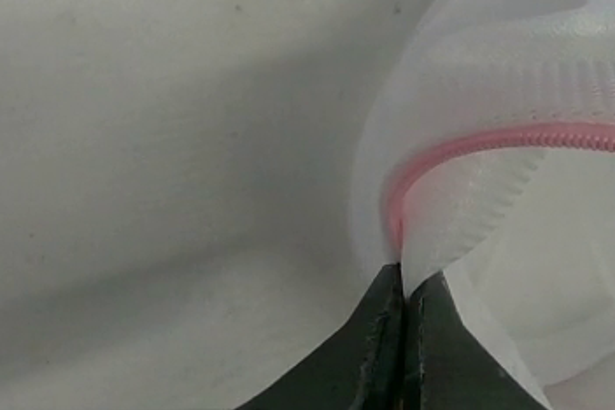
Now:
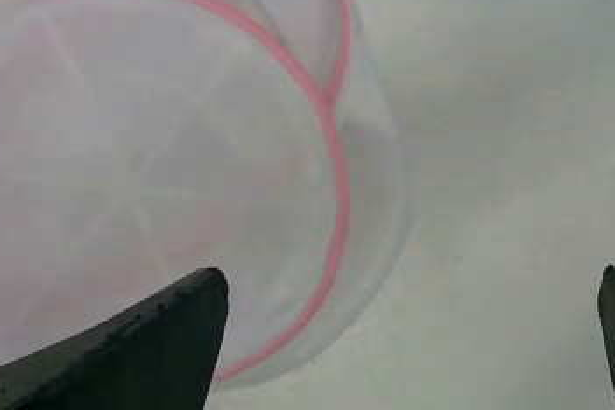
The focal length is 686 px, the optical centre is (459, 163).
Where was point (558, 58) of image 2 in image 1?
out of view
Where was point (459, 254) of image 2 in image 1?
out of view
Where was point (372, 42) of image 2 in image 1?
out of view
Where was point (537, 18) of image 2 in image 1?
out of view
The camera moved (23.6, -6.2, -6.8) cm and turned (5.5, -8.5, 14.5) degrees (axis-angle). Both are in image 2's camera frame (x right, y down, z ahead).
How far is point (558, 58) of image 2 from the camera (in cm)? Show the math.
Same point in image 1: out of view, so can't triangulate
Depth by eye ≈ 40.4 cm
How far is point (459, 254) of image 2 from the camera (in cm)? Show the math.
Same point in image 1: out of view, so can't triangulate
Depth by eye ≈ 37.5 cm
